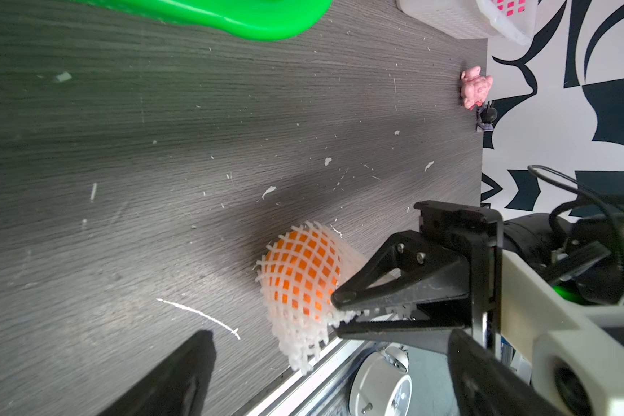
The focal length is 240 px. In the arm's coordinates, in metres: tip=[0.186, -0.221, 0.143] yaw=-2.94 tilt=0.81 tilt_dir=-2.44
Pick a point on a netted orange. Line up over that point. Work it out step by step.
Netted orange: at (301, 273)
Where the gripper would land: (213, 263)
Offset right in the picture ≈ 0.042 m
Offset up in the picture ≈ -0.003 m
Picture right, in the arm's axes = (cos(yaw), sin(yaw)) = (cos(-2.94), sin(-2.94)) = (-0.980, -0.200)
Picture up, in the arm's axes = (-sin(yaw), cos(yaw)) = (0.200, -0.980)
Move = offset right · picture right + offset up · picture up = 0.042 · (-0.980, -0.200) + (-0.003) · (0.200, -0.980) = (-0.042, -0.005) m
Target = tip + move = (0.186, -0.221) + (-0.042, -0.005) = (0.144, -0.226) m
Length of the move = √((-0.042)² + (-0.005)²) = 0.042 m
Lined up before moving (within 0.02 m)? 0.042 ≥ 0.02, so no
